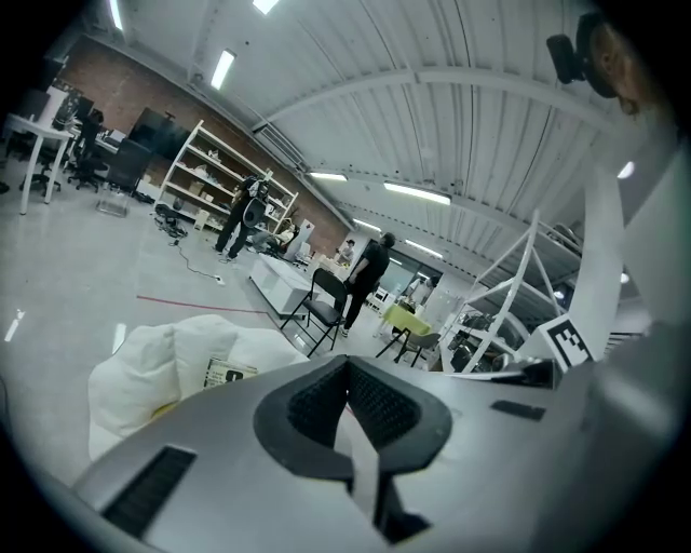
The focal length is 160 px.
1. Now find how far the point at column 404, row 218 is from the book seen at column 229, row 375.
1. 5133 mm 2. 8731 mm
1
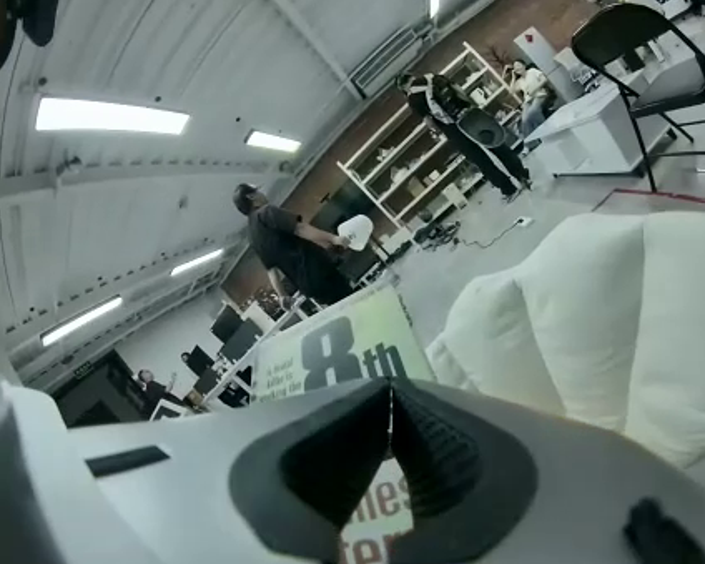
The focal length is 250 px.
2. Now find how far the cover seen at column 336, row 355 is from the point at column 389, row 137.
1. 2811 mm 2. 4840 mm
2
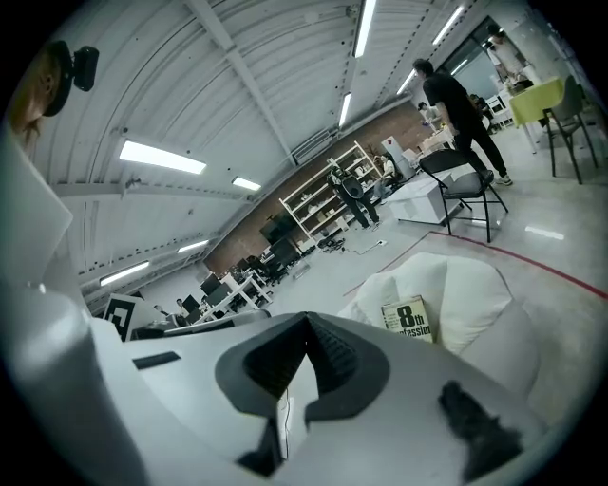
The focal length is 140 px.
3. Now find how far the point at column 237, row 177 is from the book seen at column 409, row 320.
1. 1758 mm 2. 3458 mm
2
